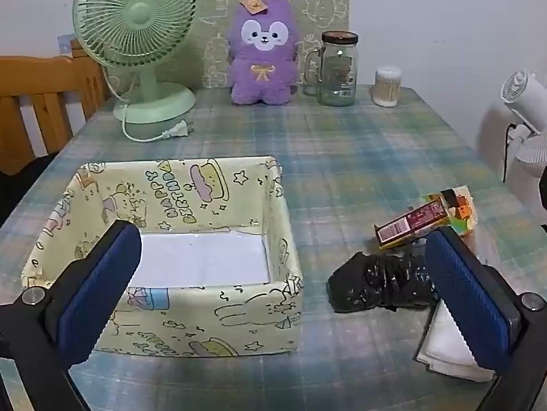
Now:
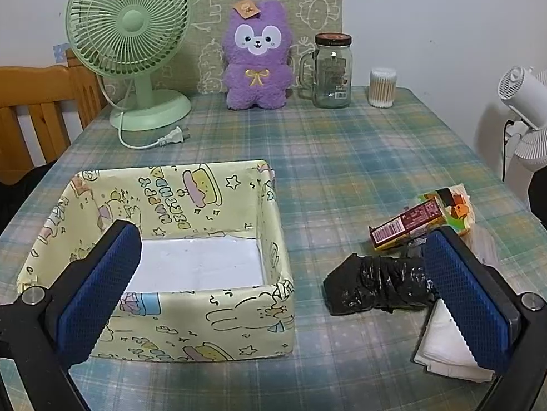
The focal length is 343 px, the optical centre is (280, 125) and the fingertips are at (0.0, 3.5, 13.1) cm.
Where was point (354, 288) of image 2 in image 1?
[360, 286]
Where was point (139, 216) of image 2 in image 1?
[144, 209]
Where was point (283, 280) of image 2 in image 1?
[293, 277]
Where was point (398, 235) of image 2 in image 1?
[403, 234]
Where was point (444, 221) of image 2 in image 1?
[449, 221]
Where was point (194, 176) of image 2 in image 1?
[202, 171]
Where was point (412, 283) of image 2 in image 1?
[417, 282]
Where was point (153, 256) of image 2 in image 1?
[158, 250]
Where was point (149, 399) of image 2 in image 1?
[153, 393]
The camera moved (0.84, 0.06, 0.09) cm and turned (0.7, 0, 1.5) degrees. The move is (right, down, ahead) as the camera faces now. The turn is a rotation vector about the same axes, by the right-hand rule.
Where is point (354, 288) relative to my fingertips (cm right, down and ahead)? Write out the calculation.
Same point in image 1: (360, 286)
Lens distortion: large, but it has little effect on this depth
Corrected for the turn = (360, 286) rotated by (-0.7, 0, -1.5) degrees = (365, 289)
Disparity in x = 365 - 354 = 11 px
Pixels from centre = 365 - 280 = 85 px
Depth = (focal length * move right - pixels from centre * move ahead) / disparity = (343 * 0.84 - 85 * 0.09) / 11 = (288.12 - 7.65) / 11 = 280.47 / 11 = 25.5 cm
Right of the camera: about 6.1 cm
Down from the camera: about 13.4 cm
Offset = (right, down, depth) - fingertips = (6.1, 13.4, 25.5) - (0.0, 3.5, 13.1) = (6.1, 9.9, 12.4) cm
Between the fingers? no
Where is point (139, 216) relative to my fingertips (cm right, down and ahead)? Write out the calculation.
Same point in image 1: (144, 209)
Lens distortion: too large to triangulate
Depth: about 32.0 cm
Right of the camera: about -14.4 cm
Down from the camera: about 9.2 cm
Offset = (right, down, depth) - fingertips = (-14.4, 9.2, 32.0) - (0.0, 3.5, 13.1) = (-14.4, 5.7, 18.9) cm
Between the fingers? no
